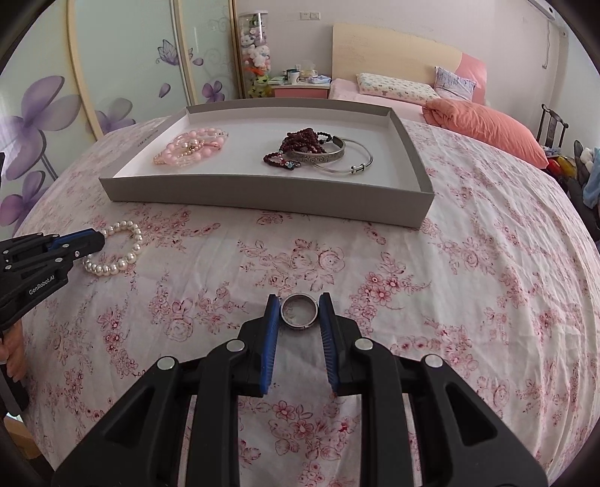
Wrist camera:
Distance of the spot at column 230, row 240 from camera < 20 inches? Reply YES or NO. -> YES
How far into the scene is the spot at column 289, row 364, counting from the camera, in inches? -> 4.2 inches
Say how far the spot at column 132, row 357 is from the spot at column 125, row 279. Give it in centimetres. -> 6.4 centimetres
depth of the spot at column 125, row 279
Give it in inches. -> 5.5 inches
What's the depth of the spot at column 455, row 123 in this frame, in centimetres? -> 75.4 centimetres
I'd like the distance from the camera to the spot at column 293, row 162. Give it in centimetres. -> 21.1 centimetres
